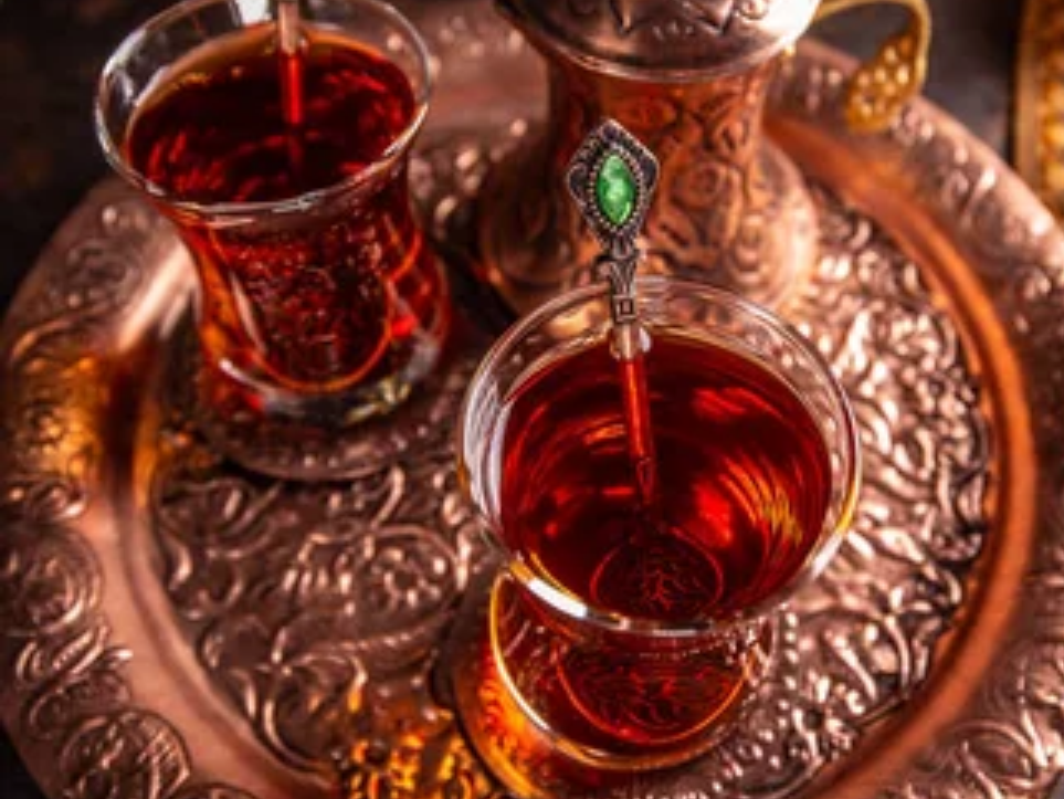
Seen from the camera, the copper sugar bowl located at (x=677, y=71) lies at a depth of 41.9 centimetres.
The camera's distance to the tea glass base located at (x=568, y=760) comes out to 41.9 centimetres.
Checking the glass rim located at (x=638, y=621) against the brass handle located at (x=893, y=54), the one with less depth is the glass rim.
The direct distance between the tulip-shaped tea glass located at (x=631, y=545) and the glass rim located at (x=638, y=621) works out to 5.5 centimetres.
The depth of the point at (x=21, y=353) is 46.8 centimetres.
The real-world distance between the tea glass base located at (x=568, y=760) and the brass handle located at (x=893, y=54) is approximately 15.0 centimetres.
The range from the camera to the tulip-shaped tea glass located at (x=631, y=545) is 42.8 centimetres.
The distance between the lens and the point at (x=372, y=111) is 44.8 centimetres.
